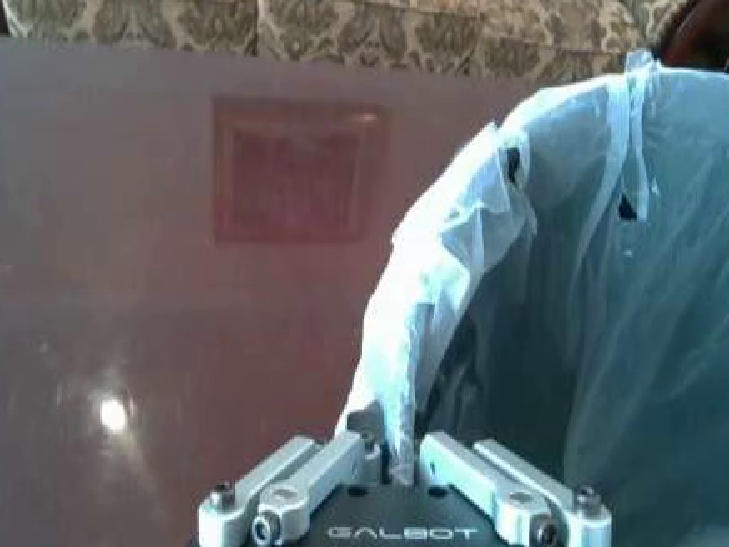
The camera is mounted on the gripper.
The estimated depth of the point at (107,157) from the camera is 0.68 m.
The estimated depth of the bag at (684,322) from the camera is 0.27 m.
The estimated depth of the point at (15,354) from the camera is 0.50 m.
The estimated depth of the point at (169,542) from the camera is 0.44 m.
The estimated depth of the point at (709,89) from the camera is 0.24 m.
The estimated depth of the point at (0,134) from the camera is 0.67 m.
